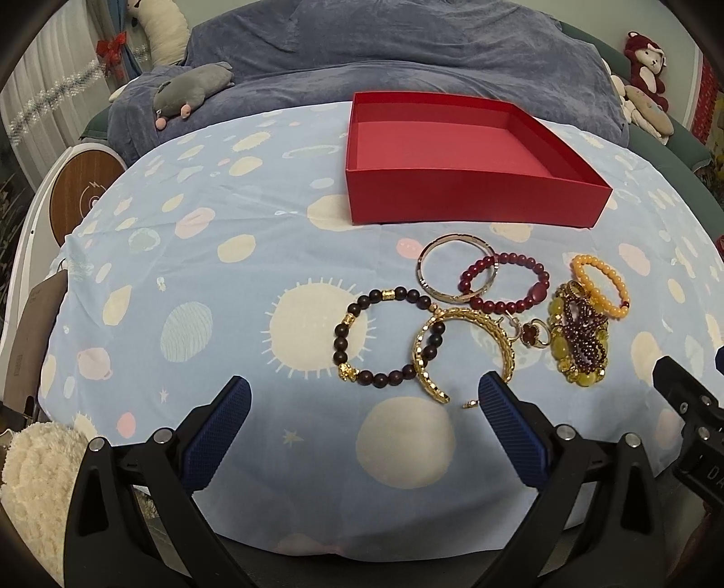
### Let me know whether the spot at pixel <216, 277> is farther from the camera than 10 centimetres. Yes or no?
Yes.

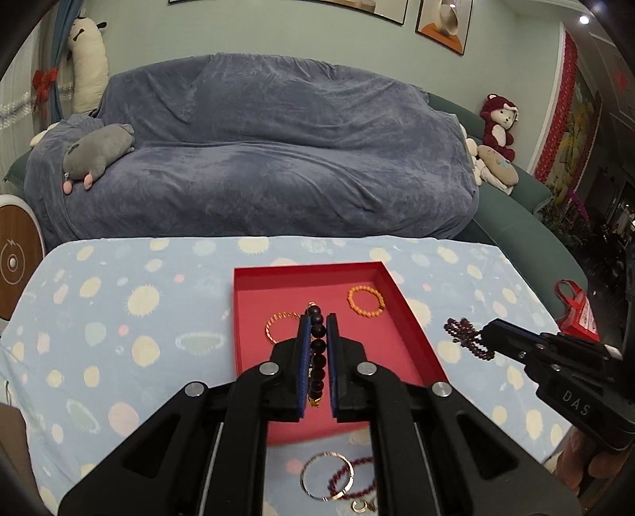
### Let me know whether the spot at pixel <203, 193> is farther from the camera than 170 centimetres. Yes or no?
No.

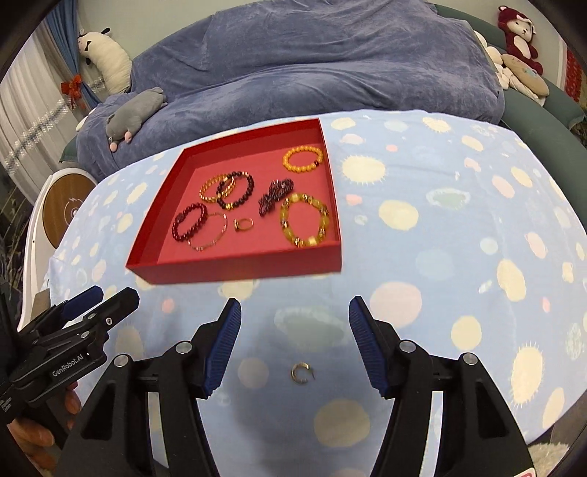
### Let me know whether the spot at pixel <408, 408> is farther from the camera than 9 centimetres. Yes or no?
No.

